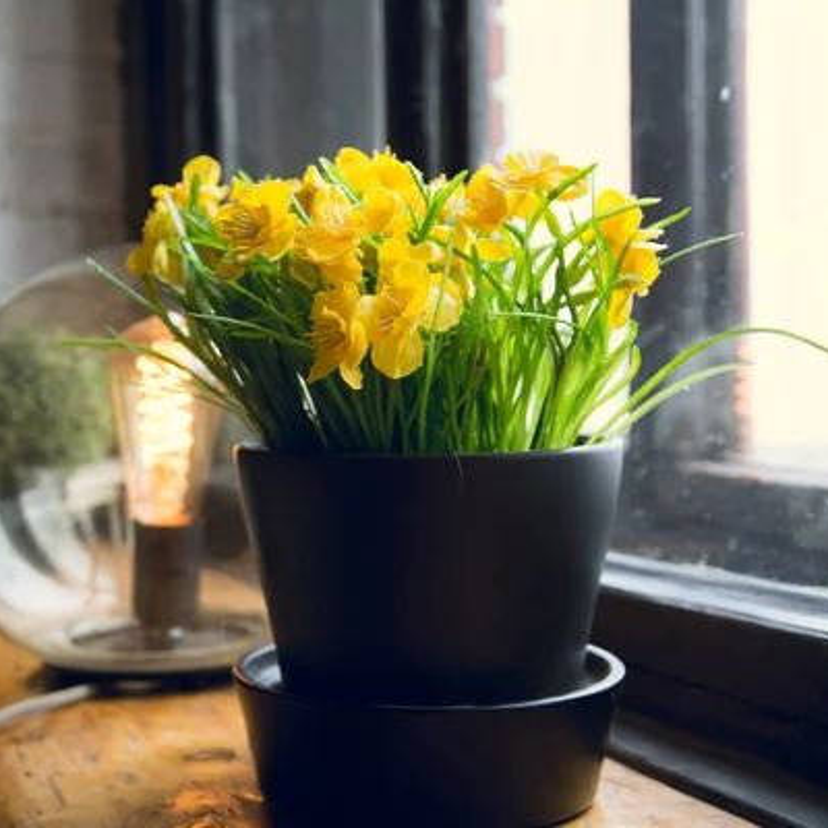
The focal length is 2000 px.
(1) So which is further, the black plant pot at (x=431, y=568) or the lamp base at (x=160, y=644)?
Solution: the lamp base
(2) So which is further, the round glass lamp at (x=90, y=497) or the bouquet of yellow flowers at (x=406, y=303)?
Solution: the round glass lamp
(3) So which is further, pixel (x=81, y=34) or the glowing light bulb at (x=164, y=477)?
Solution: pixel (x=81, y=34)
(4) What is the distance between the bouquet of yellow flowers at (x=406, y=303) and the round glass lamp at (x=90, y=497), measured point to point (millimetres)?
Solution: 316 mm
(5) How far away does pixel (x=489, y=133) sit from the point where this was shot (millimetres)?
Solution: 995 mm
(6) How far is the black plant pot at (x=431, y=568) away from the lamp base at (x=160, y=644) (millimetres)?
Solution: 260 mm
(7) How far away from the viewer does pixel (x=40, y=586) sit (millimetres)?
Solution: 951 mm
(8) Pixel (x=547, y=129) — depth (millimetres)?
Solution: 969 mm
